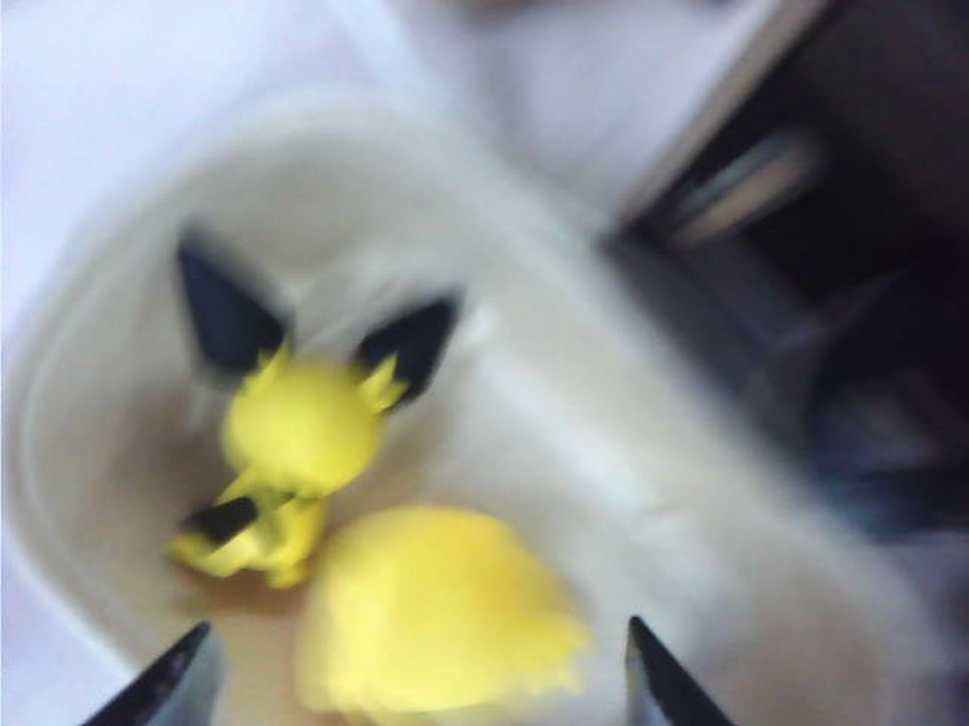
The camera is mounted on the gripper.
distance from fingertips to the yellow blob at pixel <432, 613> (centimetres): 4.6
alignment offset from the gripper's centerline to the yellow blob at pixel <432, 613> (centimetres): 0.4 to the left, 3.5 down
